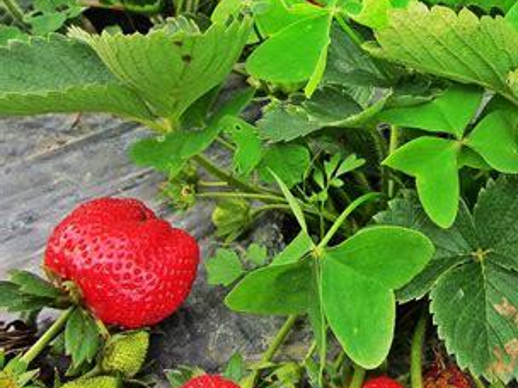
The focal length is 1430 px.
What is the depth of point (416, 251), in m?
0.345
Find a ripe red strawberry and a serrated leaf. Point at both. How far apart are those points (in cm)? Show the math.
Ripe red strawberry: at (123, 261), depth ~ 38.6 cm
Serrated leaf: at (486, 279), depth ~ 36.3 cm
Gap across the image ~ 9.6 cm
Depth gap = 38.6 - 36.3 = 2.3 cm
Straight-line distance = sqrt(gap across the image**2 + depth gap**2) = sqrt(9.6**2 + 2.3**2) = 9.9 cm
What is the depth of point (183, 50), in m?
0.364
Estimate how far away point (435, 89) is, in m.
0.380
